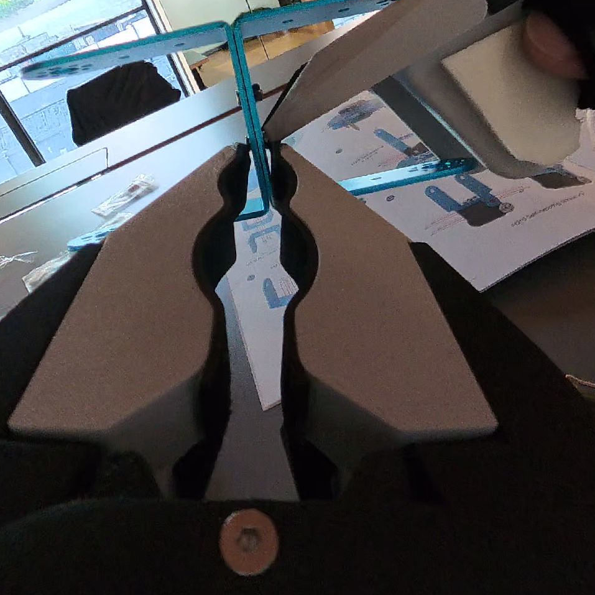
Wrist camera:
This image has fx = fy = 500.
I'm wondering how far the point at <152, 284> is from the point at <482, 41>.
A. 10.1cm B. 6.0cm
A.
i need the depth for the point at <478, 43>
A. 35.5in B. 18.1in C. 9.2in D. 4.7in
D.
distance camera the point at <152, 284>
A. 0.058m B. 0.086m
B.
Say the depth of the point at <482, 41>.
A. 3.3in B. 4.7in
B.
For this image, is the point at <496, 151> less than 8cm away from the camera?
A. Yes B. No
B.
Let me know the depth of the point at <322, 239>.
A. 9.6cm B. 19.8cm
A.
